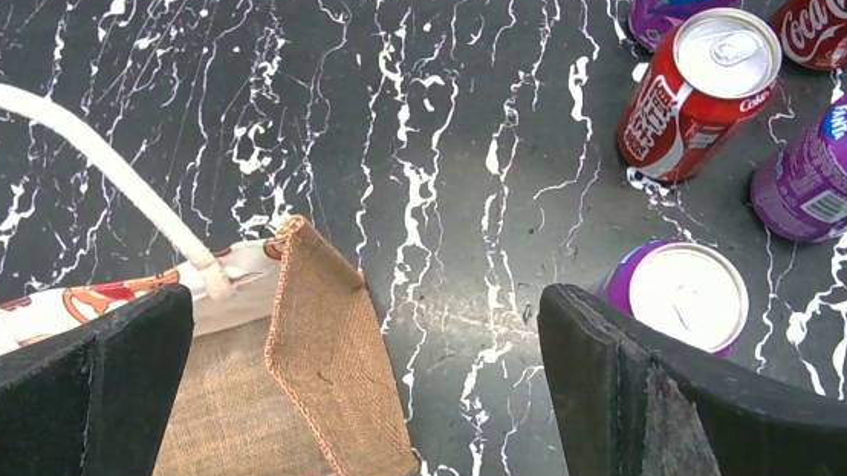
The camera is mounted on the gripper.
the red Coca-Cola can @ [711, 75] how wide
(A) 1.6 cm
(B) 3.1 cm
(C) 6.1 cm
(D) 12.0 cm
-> (C)
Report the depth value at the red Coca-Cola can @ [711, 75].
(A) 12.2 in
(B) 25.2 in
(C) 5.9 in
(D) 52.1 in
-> (A)
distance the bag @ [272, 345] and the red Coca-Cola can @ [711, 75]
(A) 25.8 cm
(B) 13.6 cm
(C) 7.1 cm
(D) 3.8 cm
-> (A)
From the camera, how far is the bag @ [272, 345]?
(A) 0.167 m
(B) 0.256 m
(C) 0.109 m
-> (B)
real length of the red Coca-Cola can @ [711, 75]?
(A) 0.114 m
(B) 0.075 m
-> (A)
